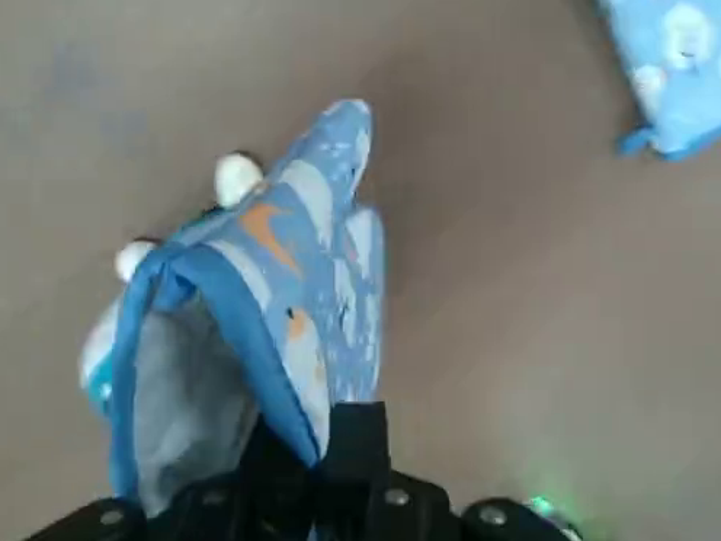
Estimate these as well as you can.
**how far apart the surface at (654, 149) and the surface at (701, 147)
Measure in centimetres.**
4.5 centimetres

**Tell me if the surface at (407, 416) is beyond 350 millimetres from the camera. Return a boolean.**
true

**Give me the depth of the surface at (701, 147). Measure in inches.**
18.2 inches

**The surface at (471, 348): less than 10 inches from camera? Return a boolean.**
false

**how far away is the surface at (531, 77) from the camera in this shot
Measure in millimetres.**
417 millimetres

